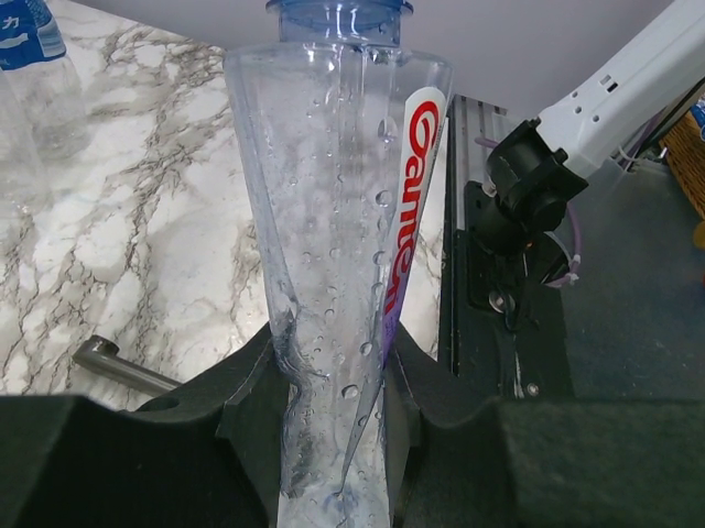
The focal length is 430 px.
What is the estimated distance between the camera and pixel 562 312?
0.486 m

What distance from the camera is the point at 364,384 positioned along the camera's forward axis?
11.2 centimetres

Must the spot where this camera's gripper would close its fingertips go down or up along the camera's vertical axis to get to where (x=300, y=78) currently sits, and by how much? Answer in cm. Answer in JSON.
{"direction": "up", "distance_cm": 5.5}

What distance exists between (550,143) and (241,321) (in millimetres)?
327

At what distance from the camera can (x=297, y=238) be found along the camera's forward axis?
0.094 metres

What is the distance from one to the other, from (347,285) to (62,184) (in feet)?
1.493

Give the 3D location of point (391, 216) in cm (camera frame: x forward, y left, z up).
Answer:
(9.3, -0.8, 1.1)

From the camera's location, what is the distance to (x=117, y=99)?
0.523 metres

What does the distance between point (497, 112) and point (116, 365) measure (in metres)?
0.663

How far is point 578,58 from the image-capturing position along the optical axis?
63.6 centimetres

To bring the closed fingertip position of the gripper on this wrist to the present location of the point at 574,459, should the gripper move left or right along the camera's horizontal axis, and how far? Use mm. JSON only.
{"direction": "right", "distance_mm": 23}

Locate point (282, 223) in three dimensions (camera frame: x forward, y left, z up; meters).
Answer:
(0.093, 0.016, 0.010)

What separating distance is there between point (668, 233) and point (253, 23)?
688 millimetres

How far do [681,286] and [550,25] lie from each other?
402 millimetres

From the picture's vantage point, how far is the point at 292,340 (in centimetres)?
10.5

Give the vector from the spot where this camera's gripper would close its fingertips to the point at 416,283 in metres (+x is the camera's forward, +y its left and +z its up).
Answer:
(0.318, -0.072, 0.004)

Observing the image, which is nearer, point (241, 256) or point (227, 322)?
point (227, 322)

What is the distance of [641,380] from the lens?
1.497 feet

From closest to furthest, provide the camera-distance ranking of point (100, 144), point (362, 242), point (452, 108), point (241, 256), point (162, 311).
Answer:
point (362, 242), point (162, 311), point (241, 256), point (100, 144), point (452, 108)

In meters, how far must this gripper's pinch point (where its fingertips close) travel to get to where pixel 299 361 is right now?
0.042

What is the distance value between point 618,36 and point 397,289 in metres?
0.704

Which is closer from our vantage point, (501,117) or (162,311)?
(162,311)

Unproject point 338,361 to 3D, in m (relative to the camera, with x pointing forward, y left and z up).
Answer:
(0.107, 0.004, -0.023)

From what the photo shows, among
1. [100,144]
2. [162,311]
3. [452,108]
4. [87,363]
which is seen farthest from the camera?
[452,108]

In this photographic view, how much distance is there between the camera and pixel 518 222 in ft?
1.471

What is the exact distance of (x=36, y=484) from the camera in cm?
3.0

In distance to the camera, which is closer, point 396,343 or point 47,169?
point 396,343
